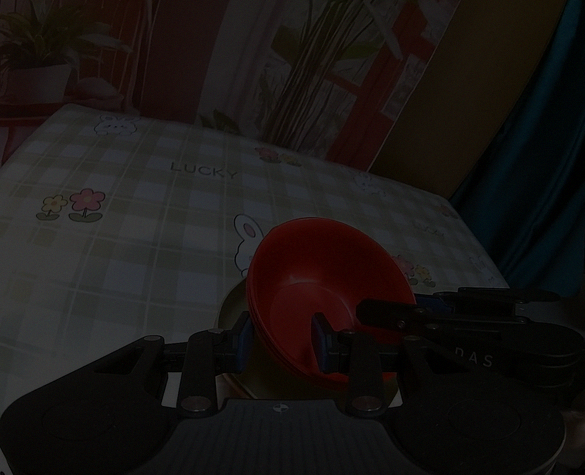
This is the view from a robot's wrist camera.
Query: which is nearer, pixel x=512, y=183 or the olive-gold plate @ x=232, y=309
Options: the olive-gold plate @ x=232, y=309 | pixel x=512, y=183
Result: the olive-gold plate @ x=232, y=309
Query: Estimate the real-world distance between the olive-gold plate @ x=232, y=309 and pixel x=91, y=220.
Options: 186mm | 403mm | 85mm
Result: 186mm
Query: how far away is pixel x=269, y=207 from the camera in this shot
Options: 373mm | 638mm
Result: 373mm
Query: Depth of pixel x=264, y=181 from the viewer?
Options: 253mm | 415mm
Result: 415mm
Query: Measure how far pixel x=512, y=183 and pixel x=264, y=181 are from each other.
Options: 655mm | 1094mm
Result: 655mm
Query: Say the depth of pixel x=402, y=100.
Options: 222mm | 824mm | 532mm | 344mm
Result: 532mm
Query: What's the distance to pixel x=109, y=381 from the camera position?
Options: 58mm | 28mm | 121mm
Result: 58mm
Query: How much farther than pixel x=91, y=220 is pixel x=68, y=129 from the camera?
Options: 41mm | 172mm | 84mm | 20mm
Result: 84mm
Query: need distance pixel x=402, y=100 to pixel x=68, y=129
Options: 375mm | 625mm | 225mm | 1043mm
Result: 625mm
